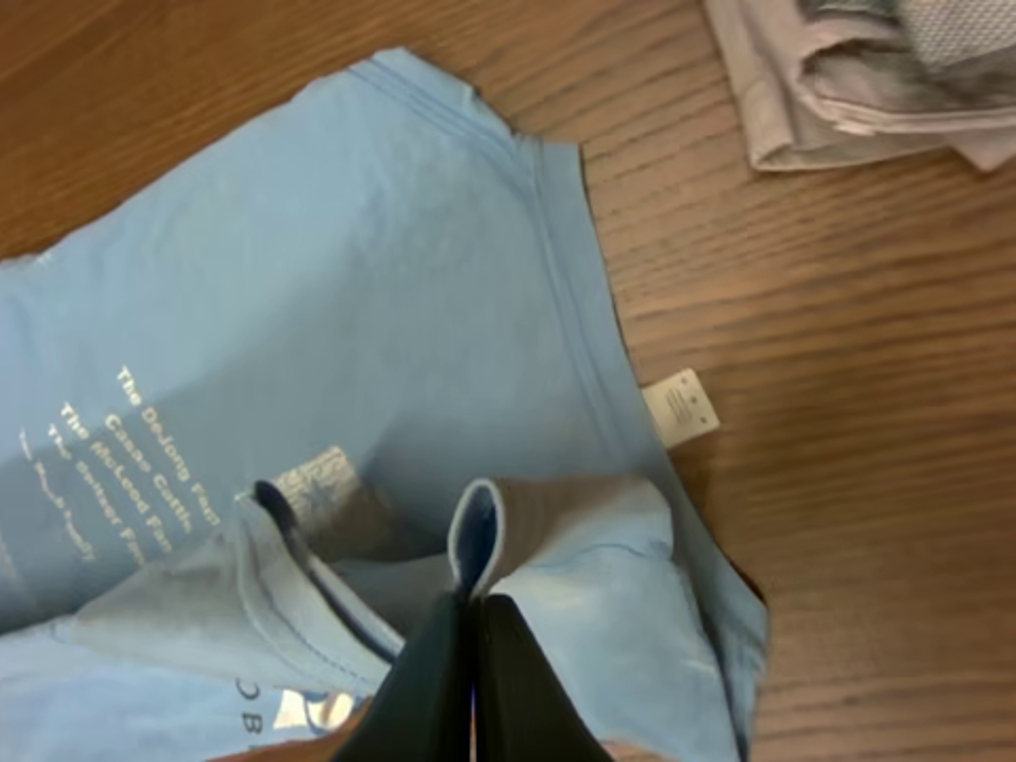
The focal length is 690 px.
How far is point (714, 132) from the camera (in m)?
0.262
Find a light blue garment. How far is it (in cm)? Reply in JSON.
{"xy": [337, 295], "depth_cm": 32.3}
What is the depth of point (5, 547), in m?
0.417
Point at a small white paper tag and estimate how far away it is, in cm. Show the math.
Position in the image: (676, 398)
Opposite edges: (664, 379), (694, 437)
Size in the image = √((694 − 664)² + (437 − 379)²) = 65 px
Real size ≈ 2.7 cm
Distance = focal length × real size / size in the image = 690 × 2.7 / 65 = 28.7 cm
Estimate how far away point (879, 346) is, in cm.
25.2
